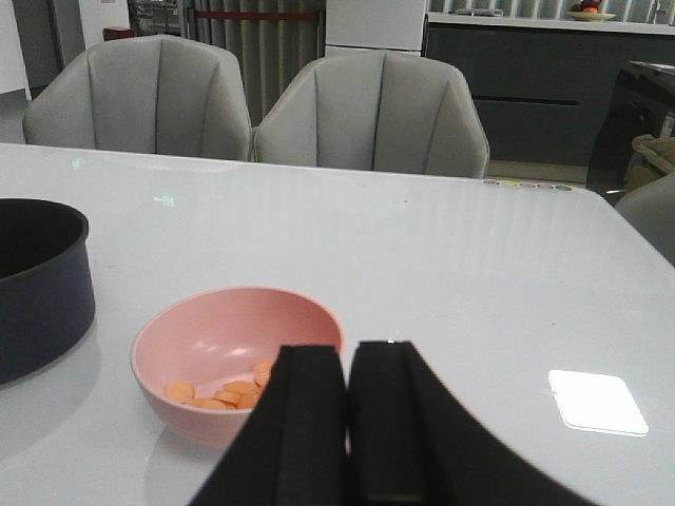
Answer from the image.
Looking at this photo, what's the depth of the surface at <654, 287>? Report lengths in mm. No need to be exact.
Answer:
556 millimetres
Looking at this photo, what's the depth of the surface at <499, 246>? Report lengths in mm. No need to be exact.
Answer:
626 millimetres
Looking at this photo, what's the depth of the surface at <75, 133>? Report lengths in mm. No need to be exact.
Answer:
1098 millimetres
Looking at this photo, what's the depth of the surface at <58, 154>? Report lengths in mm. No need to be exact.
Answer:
893 millimetres
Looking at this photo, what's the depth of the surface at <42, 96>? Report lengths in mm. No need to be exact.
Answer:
1064 millimetres
